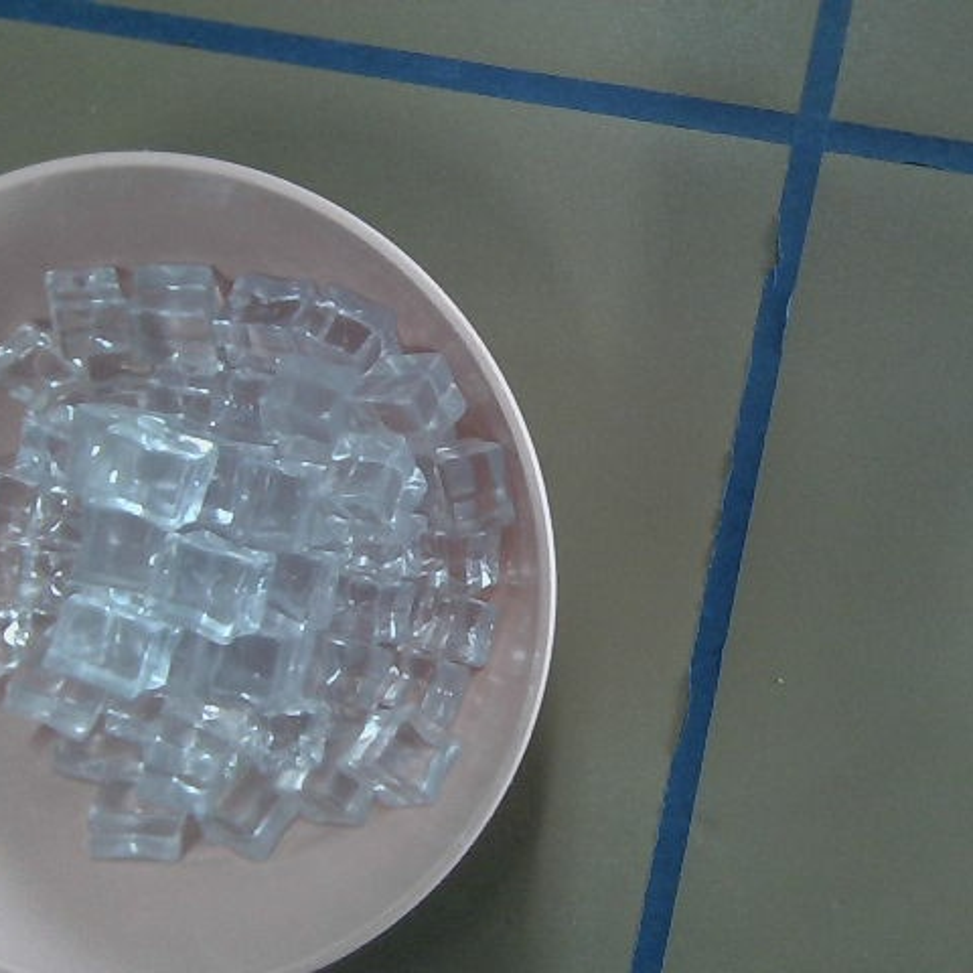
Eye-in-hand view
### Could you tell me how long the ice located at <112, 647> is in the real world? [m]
Around 0.036 m, longest side.

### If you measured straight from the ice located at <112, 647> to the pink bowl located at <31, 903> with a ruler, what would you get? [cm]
I get 6.9 cm.

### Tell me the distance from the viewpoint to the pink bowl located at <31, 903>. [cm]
25.0 cm or so.

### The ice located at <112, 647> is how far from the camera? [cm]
27.0 cm.

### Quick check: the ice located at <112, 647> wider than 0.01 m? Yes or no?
Yes.

